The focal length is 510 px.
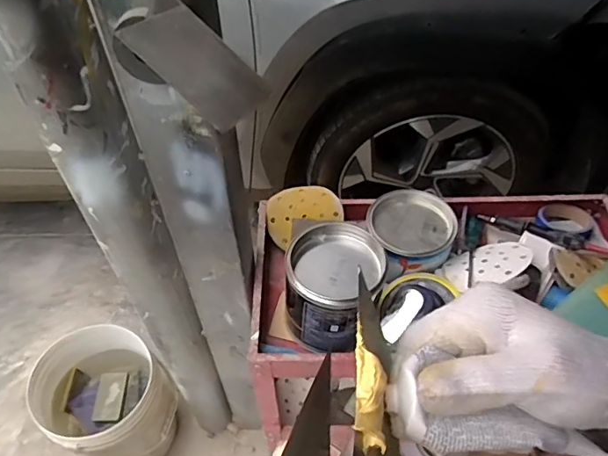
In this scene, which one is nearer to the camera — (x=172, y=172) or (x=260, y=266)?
(x=172, y=172)

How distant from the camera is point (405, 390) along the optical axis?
0.771ft

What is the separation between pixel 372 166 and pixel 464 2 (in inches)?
18.97

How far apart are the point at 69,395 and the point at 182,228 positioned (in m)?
0.78

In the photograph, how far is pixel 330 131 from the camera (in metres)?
1.37

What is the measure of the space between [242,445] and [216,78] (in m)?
1.11

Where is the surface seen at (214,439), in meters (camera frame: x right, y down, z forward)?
(-0.255, 0.604, 1.376)

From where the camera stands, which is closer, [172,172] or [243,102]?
[243,102]

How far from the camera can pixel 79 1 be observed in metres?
0.52

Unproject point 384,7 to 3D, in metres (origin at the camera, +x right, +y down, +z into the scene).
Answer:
(0.163, -0.451, 1.107)

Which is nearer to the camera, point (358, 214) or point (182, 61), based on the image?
point (182, 61)

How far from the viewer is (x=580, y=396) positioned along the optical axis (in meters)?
0.23

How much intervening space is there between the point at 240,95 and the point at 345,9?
2.263 feet

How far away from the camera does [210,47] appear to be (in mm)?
488

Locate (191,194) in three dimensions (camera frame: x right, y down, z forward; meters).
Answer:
(-0.148, -0.042, 0.664)

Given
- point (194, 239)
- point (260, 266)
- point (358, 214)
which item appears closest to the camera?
point (194, 239)

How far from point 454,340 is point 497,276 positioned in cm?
58.4

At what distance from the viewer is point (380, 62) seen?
1185mm

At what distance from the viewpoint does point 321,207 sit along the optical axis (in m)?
0.95

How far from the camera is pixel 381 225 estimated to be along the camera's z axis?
0.89 meters

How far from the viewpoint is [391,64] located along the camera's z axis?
119.1cm

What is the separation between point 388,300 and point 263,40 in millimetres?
669

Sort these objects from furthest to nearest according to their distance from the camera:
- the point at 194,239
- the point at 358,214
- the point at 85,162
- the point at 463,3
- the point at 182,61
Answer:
the point at 463,3 > the point at 358,214 > the point at 194,239 > the point at 85,162 > the point at 182,61
